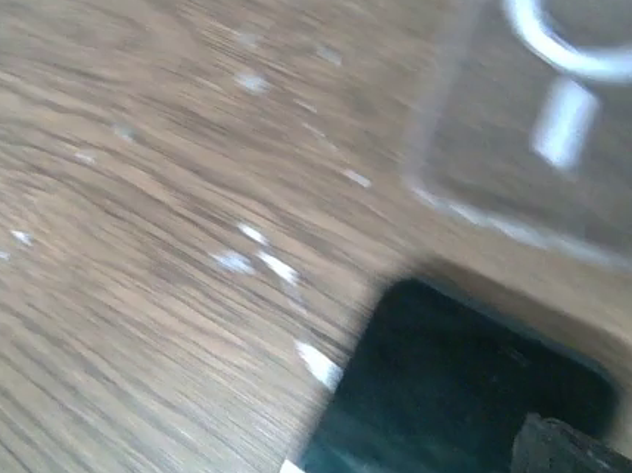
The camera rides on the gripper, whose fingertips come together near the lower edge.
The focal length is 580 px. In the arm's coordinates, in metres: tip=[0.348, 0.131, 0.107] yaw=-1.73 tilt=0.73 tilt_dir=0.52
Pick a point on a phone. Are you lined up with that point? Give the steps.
Phone: pixel (423, 453)
Going straight down, the gripper lands at: (397, 388)
Gap right in the image ≈ 0.007 m
Gap up in the image ≈ -0.018 m
Image right, in the arm's axes = (cos(yaw), sin(yaw)) = (cos(-1.73), sin(-1.73)) = (-0.159, -0.987)
Image up, in the arm's axes = (-sin(yaw), cos(yaw)) = (0.987, -0.159)
Move = gap right × image right + gap up × image up = 0.007 × (-0.159, -0.987) + (-0.018) × (0.987, -0.159) = (-0.019, -0.004) m
New position = tip + move = (0.348, 0.131) + (-0.019, -0.004) = (0.329, 0.127) m
Length of the move = √((-0.019)² + (-0.004)²) = 0.019 m
Lined up (within 0.02 m)? 0.019 < 0.02, so yes
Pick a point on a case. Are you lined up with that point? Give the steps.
Case: pixel (592, 84)
Going straight down, the gripper lands at: (397, 388)
Gap right in the image ≈ 0.055 m
Gap up in the image ≈ 0.085 m
Image right, in the arm's axes = (cos(yaw), sin(yaw)) = (cos(-1.73), sin(-1.73)) = (-0.159, -0.987)
Image up, in the arm's axes = (-sin(yaw), cos(yaw)) = (0.987, -0.159)
Move = gap right × image right + gap up × image up = 0.055 × (-0.159, -0.987) + 0.085 × (0.987, -0.159) = (0.075, -0.068) m
New position = tip + move = (0.348, 0.131) + (0.075, -0.068) = (0.423, 0.063) m
Length of the move = √(0.075² + (-0.068)²) = 0.101 m
Lined up (within 0.02 m)? 0.101 ≥ 0.02, so no
